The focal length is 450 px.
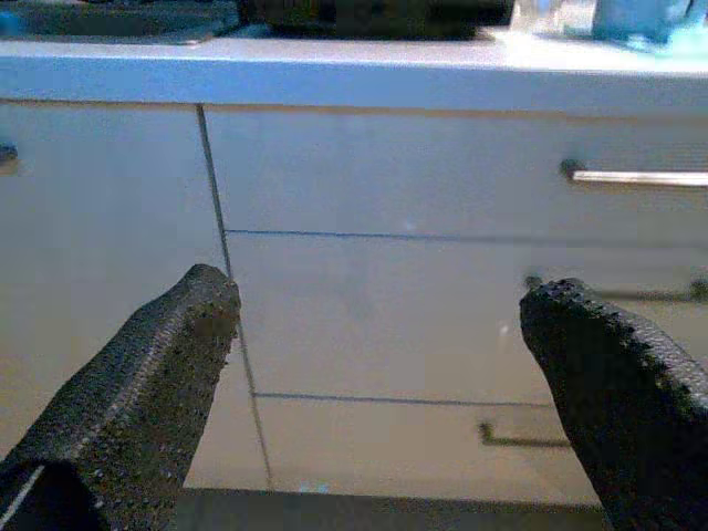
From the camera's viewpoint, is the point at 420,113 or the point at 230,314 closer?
the point at 230,314

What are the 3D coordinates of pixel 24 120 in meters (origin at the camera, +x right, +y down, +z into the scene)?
(-0.288, -0.122, 0.387)

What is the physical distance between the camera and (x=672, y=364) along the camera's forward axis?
65mm

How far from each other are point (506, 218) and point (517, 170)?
0.157ft

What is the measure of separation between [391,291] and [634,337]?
0.405 metres

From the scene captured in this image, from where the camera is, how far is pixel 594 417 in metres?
0.077

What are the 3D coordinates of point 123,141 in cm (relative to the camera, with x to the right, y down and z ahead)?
(-20.6, -10.6, 39.6)

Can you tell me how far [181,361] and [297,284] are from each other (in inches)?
16.08

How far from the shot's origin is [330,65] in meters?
0.348

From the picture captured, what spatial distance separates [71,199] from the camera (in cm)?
43.2

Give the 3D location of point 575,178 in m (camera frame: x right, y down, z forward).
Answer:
(0.192, -0.069, 0.379)

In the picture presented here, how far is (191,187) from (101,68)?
0.119m

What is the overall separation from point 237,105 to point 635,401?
36.9cm

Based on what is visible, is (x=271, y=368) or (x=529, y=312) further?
(x=271, y=368)

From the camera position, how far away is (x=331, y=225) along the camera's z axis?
0.434 m

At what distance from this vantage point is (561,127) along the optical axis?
36.8 cm

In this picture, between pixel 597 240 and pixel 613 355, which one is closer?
pixel 613 355

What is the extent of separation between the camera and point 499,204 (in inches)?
16.17

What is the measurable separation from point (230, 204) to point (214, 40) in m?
0.156

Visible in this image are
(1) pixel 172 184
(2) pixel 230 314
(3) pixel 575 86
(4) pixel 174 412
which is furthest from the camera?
(1) pixel 172 184

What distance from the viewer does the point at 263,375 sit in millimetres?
563

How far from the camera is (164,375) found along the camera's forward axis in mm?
66

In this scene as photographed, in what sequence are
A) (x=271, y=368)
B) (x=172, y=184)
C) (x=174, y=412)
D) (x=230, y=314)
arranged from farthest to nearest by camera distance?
(x=271, y=368) > (x=172, y=184) > (x=230, y=314) > (x=174, y=412)
